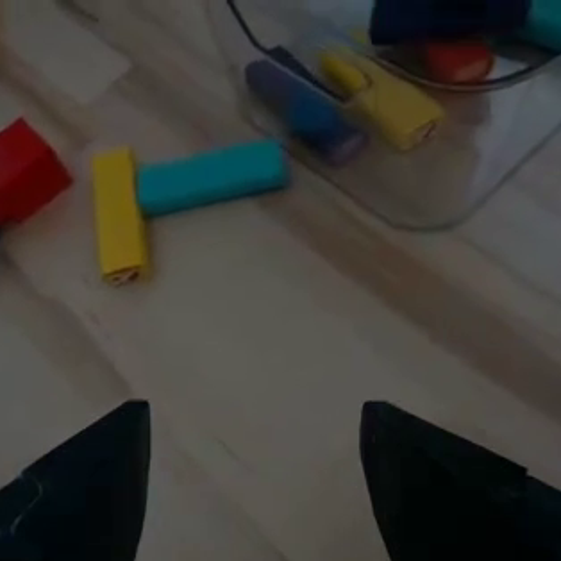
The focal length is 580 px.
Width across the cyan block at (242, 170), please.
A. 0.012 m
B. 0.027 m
B
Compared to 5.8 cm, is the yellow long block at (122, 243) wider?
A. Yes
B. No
B
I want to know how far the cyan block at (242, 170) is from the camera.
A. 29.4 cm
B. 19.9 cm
A
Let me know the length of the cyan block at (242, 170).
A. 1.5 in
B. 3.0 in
B
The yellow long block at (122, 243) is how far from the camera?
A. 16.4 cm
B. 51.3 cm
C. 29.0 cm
C
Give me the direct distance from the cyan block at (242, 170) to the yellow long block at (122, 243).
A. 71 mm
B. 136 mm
A
